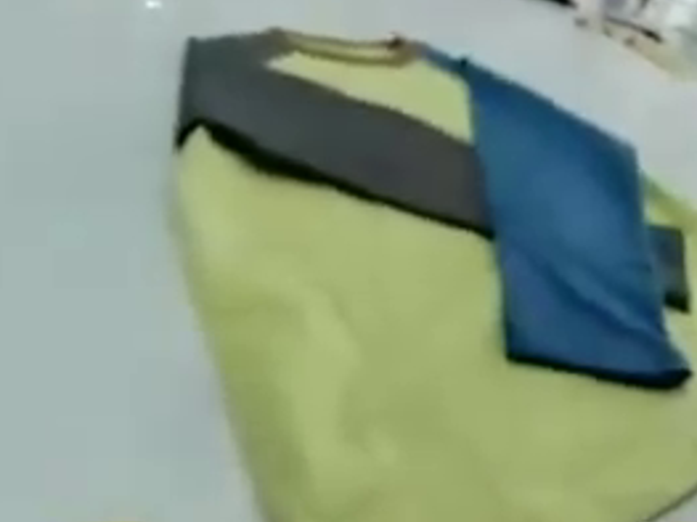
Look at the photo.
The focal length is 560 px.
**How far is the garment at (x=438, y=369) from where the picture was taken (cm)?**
19.4

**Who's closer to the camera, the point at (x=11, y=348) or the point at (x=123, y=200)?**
point at (x=11, y=348)

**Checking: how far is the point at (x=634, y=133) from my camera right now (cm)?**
53.8

